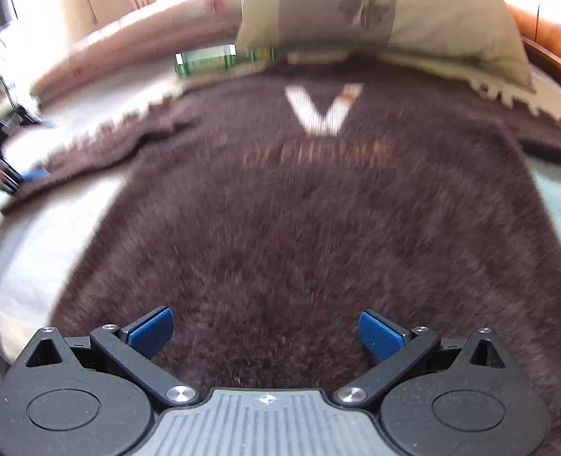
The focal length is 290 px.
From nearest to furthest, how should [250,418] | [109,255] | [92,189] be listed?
[250,418], [109,255], [92,189]

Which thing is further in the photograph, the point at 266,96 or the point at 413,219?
the point at 266,96

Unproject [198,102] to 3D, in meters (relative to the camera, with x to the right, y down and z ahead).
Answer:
(-0.121, -0.190, 0.394)

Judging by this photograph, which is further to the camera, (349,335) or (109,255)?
(109,255)

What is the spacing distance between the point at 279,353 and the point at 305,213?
10.7cm

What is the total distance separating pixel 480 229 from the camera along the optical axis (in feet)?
0.606

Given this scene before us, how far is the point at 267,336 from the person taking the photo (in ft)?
0.527

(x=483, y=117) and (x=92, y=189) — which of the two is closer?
(x=483, y=117)

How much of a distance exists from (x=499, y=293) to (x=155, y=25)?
3.374ft

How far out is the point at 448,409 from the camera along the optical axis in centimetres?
4.4

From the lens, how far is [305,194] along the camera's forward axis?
0.763 feet

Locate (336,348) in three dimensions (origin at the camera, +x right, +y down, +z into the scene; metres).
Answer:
(0.032, 0.067, 0.150)

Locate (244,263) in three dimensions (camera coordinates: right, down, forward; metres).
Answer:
(-0.025, 0.024, 0.197)

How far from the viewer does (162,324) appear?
0.109 meters

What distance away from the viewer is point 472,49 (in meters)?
0.407

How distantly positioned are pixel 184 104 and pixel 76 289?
1.047 ft

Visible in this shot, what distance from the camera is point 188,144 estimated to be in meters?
0.314

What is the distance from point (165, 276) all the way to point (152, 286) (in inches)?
0.49

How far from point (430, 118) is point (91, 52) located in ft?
3.713

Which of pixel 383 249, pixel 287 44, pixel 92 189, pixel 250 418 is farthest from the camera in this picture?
pixel 287 44

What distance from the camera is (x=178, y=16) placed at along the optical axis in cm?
66.2

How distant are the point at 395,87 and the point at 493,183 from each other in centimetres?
19.4

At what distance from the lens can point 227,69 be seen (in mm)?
532
